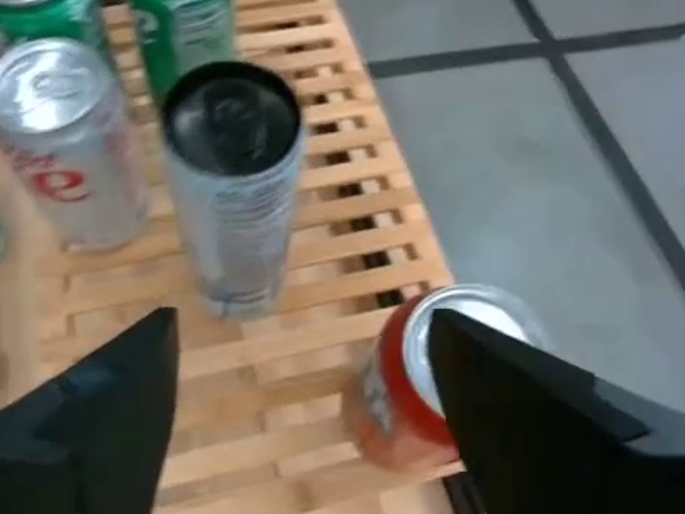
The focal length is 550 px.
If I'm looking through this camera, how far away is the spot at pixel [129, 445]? The camera is 0.073 m from the spot at pixel [129, 445].
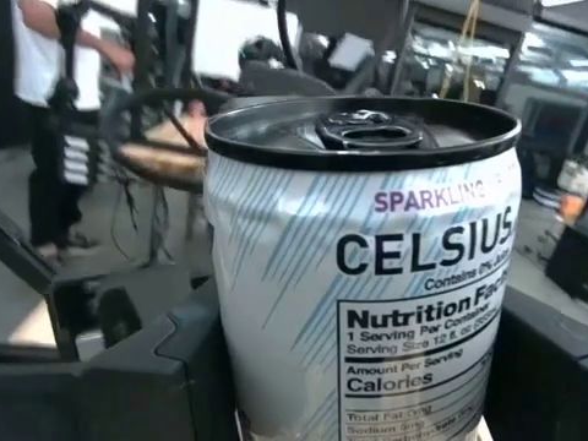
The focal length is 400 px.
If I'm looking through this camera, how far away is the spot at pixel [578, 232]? The camera is 3.011 m from the spot at pixel [578, 232].
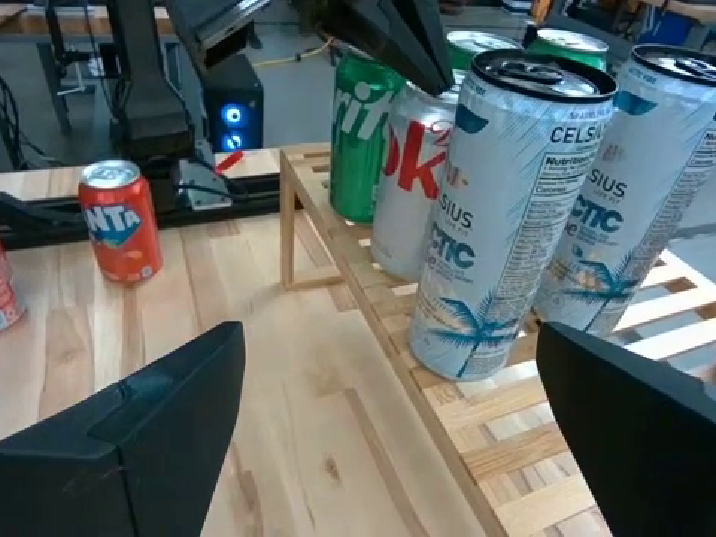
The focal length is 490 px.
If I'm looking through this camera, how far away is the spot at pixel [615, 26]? The camera is 3.272 m from the spot at pixel [615, 26].
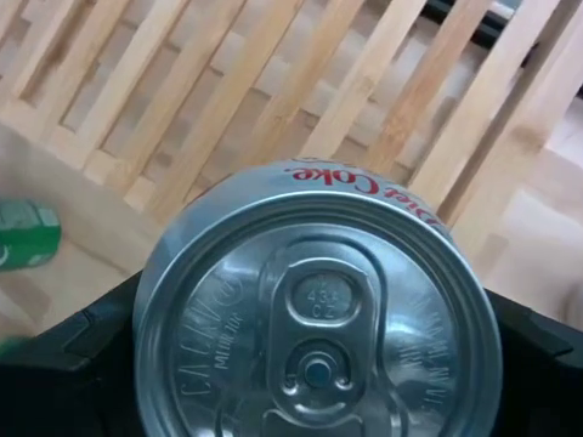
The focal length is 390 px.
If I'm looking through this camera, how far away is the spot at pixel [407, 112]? The camera is 0.197 m from the spot at pixel [407, 112].
